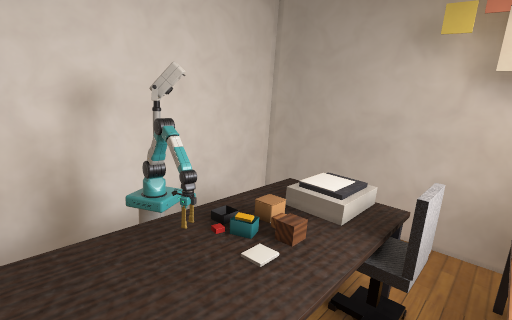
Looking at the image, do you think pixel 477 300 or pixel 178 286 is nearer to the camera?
pixel 178 286

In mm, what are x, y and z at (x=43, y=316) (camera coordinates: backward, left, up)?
(-1053, 740, -545)

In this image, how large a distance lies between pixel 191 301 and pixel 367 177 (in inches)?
116.13

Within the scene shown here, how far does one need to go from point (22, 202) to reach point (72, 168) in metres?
0.423

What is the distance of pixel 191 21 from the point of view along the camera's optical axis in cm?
315.3

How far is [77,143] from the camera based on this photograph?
2.555 meters

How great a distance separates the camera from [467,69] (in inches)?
113.01

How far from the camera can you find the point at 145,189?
194.7 centimetres

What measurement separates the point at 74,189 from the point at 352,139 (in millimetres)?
2998

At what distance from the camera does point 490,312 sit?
2348mm

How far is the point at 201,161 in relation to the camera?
3638 millimetres

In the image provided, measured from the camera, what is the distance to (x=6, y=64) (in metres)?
2.108

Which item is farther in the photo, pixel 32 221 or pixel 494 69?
pixel 494 69

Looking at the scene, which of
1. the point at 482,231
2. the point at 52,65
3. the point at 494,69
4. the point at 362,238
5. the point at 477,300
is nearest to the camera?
the point at 362,238

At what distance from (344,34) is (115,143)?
282.3cm

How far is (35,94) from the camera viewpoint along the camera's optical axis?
2.268m

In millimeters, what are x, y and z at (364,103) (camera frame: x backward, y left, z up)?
(-3545, -1273, 663)

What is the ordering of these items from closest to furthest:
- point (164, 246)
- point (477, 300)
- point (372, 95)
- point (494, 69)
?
1. point (164, 246)
2. point (477, 300)
3. point (494, 69)
4. point (372, 95)

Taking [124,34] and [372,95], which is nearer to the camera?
[124,34]

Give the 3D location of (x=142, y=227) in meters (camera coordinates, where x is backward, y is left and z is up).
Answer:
(-1.745, 0.655, -0.390)

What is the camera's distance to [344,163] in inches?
149.80

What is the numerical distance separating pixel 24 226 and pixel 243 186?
8.378ft

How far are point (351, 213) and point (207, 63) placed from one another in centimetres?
232.7
